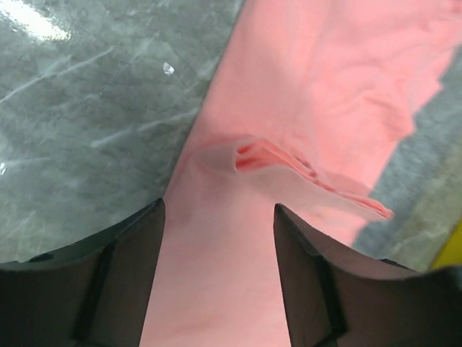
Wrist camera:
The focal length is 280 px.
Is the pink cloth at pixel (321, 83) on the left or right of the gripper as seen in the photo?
right
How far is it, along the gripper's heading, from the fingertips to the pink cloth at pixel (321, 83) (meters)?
0.133 meters
